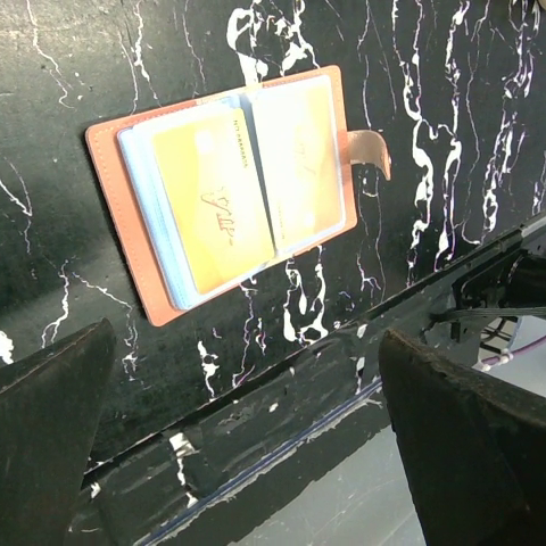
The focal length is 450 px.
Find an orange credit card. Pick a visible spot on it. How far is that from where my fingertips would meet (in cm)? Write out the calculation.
Where the fingertips would meet: pixel (244, 332), depth ≈ 14.9 cm
Orange credit card: pixel (206, 162), depth ≈ 22.2 cm
Forward = object depth − fingertip depth = 22.2 − 14.9 = 7.3 cm
Right of the fingertips ≈ -2.0 cm
Down from the fingertips ≈ -7.6 cm
Straight-line distance = √(forward² + right² + down²) = √(7.3² + (-2.0)² + (-7.6)²) = 10.7 cm
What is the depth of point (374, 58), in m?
0.288
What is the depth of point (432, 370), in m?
0.104
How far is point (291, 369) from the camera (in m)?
0.320
